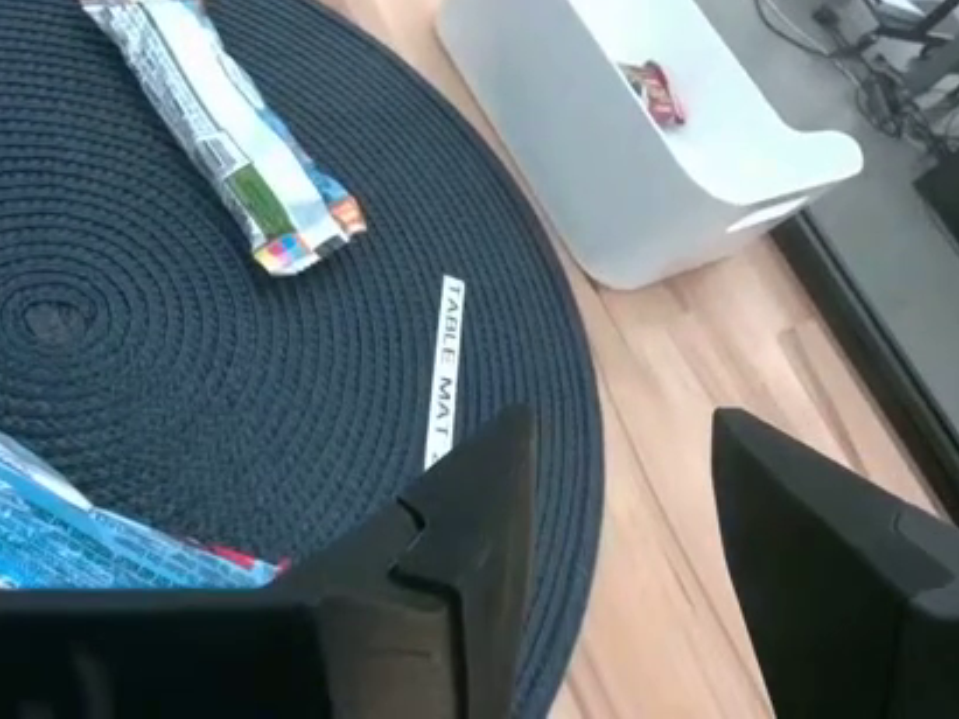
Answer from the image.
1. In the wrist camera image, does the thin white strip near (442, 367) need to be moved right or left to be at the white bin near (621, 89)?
Right.
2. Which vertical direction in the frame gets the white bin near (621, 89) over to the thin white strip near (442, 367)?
Down.
